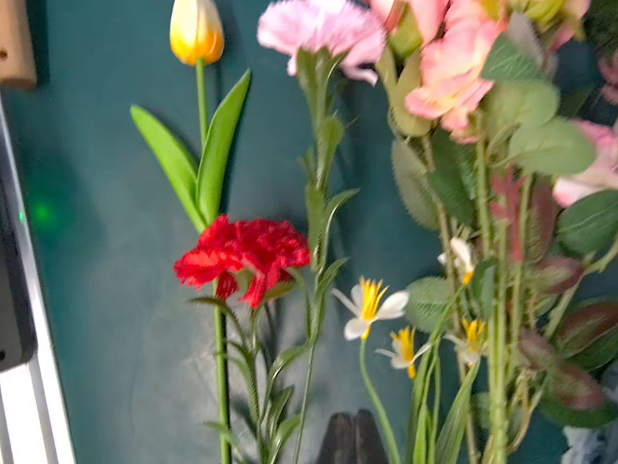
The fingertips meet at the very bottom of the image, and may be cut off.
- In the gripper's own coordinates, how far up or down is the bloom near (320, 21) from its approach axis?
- 3.2 inches up
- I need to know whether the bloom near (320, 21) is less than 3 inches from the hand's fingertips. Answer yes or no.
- no
